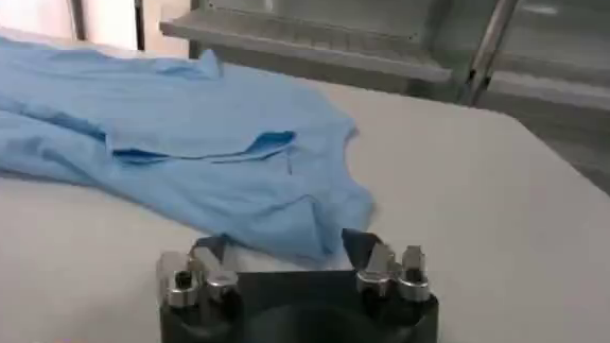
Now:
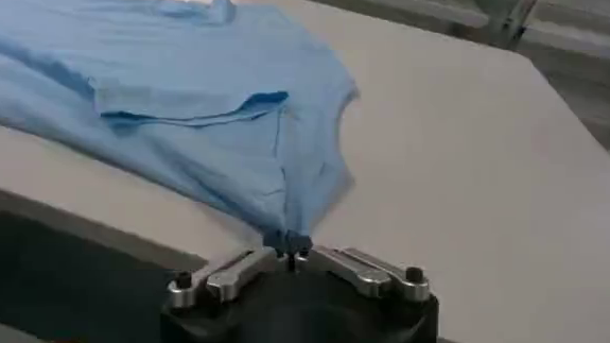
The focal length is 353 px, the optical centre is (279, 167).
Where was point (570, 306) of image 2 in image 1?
out of view
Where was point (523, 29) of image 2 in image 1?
[488, 79]
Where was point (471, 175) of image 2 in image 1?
[525, 324]
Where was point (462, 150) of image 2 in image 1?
[494, 273]
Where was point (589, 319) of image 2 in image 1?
out of view
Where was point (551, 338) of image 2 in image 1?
out of view
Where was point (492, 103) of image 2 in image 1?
[502, 183]
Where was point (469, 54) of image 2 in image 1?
[451, 118]
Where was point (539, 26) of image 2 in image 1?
[500, 76]
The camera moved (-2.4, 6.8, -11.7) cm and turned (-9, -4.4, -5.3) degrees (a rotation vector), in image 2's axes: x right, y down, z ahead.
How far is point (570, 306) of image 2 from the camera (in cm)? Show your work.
Same point in image 1: out of view, so can't triangulate
Estimated depth ≈ 23.3 cm
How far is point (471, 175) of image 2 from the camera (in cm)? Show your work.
Same point in image 1: (525, 324)
Lens distortion: small
Corrected for the turn = (525, 324) rotated by (9, 4.4, 5.3) degrees = (537, 291)
Parallax in y = 291 - 175 = 116 px
Pixels from centre = 291 - 167 = 124 px
Depth = (focal length * move down - pixels from centre * move ahead) / parallax = (353 * 6.8 - 124 * (-11.7)) / 116 = (2400.4 - (-1450.8)) / 116 = 3851.2 / 116 = 33.2 cm
